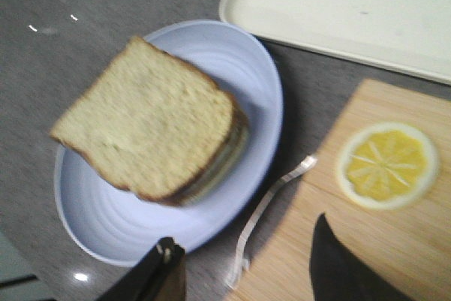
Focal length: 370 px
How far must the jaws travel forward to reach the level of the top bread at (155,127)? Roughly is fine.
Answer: 0.17m.
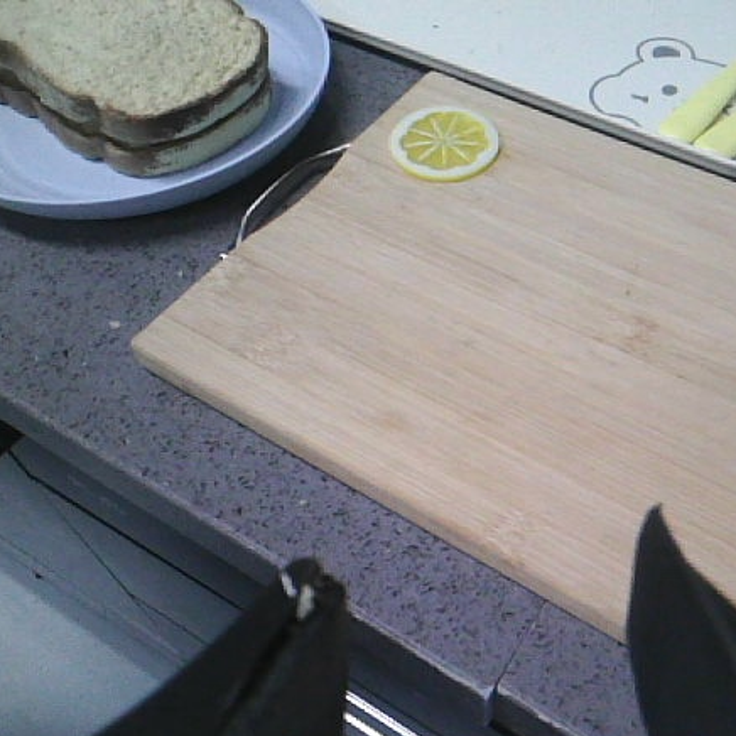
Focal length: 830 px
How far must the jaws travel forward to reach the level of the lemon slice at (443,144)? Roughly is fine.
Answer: 0.35m.
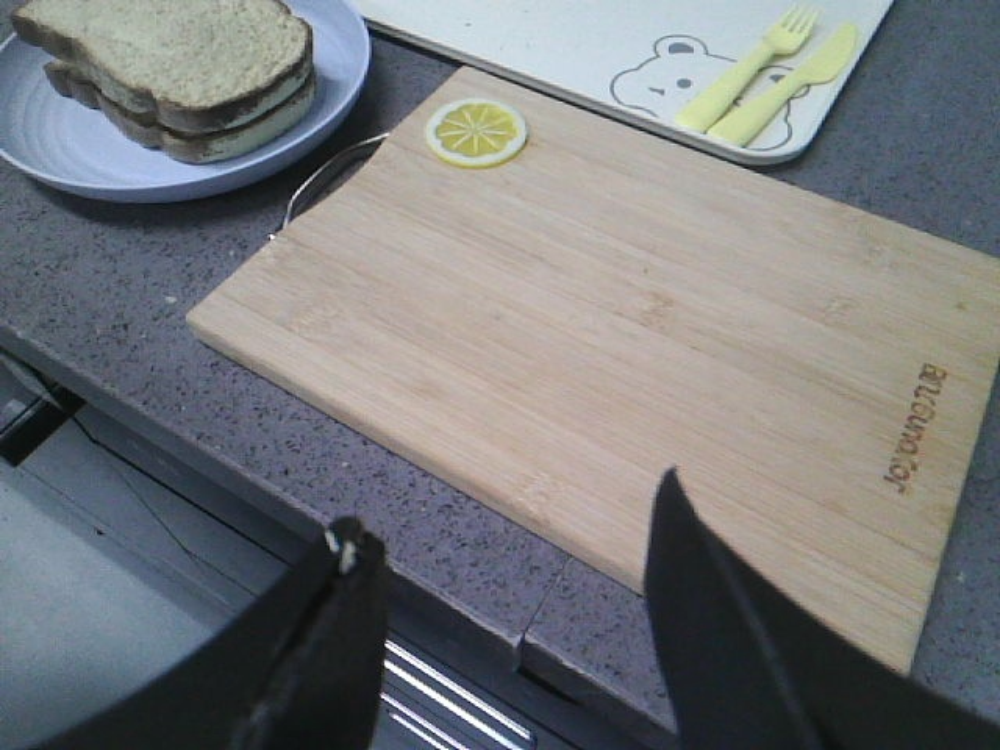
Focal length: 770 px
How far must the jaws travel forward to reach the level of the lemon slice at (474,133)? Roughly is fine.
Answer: 0.35m.
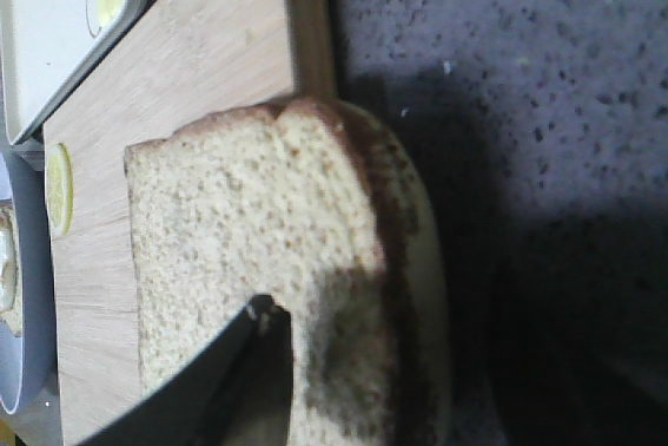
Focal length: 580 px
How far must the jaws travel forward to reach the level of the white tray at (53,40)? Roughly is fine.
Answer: 0.35m.
